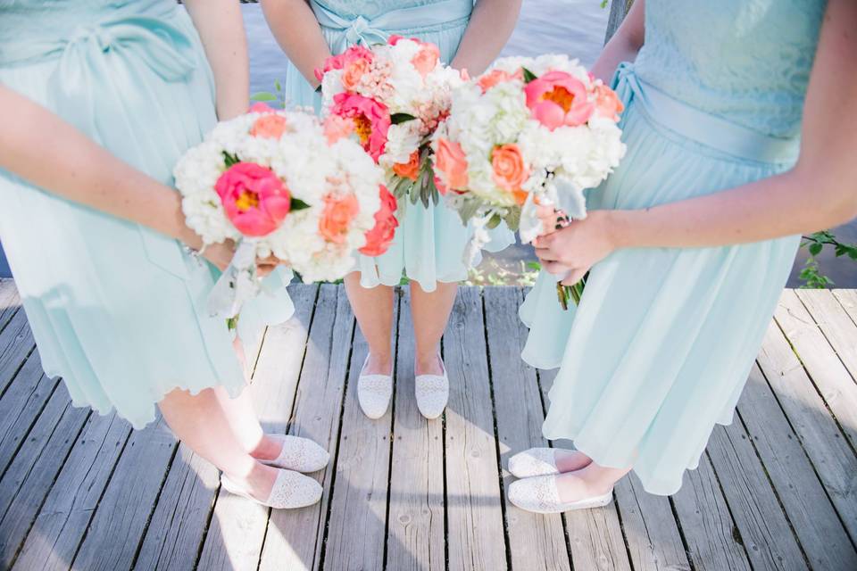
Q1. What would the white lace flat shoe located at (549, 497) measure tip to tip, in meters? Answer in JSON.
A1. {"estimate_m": 0.224}

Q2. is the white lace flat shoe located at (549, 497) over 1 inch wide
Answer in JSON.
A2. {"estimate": true}

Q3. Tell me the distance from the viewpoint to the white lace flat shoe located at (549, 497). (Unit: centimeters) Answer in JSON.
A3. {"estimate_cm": 158.3}

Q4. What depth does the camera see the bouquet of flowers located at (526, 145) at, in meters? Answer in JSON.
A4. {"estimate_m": 0.963}

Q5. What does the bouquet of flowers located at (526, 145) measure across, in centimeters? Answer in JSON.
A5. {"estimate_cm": 25.7}

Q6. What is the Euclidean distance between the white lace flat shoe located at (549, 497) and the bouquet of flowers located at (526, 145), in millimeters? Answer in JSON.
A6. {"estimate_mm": 901}

